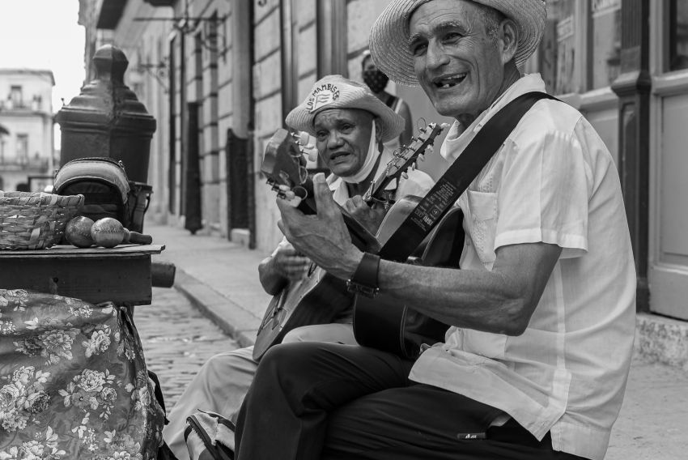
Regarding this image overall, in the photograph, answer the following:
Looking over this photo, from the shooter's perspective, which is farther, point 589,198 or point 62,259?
point 62,259

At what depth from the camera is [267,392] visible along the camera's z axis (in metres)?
2.10

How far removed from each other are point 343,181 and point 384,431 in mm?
1671

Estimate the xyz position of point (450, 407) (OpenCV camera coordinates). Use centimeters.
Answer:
(21, 35, 205)

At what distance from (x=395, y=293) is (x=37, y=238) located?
4.43ft

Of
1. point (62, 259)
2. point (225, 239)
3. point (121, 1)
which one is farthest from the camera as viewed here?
point (121, 1)

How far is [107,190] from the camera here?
3574mm

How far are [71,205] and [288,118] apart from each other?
3.32 ft

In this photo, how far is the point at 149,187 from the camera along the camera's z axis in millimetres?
3943

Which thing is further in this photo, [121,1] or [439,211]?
[121,1]

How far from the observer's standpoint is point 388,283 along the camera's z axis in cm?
193

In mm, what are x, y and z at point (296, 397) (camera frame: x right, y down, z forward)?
(-96, 340, 2088)

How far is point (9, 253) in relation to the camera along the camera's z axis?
2.82m

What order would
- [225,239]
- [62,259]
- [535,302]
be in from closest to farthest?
[535,302] → [62,259] → [225,239]

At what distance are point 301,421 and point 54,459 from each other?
1.06 m

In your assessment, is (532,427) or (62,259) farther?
(62,259)

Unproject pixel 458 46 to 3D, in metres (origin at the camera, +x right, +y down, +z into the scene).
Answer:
(0.24, -0.38, 2.14)

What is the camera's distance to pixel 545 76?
6.47 m

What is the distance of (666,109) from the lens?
5172mm

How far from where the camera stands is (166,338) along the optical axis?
7234 millimetres

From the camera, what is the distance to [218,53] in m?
16.8

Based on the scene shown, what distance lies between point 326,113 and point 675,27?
91.7 inches

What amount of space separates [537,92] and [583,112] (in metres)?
4.09
